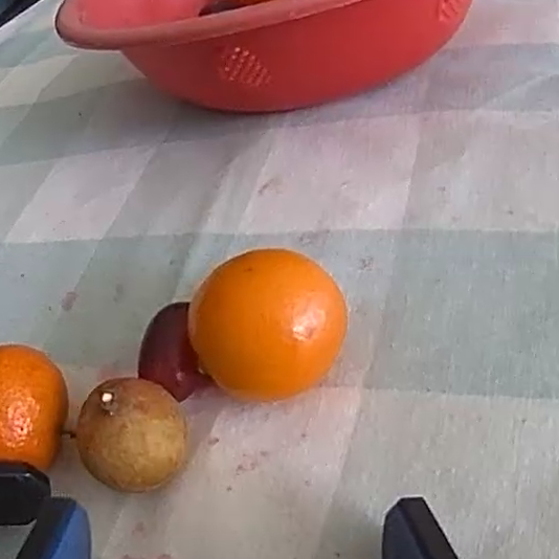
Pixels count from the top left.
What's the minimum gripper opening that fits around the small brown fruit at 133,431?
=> Approximately 1.0 inches.
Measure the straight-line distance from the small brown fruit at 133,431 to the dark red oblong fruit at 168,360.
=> Approximately 1.1 inches.
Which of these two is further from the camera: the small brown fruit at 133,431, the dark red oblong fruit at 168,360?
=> The dark red oblong fruit.
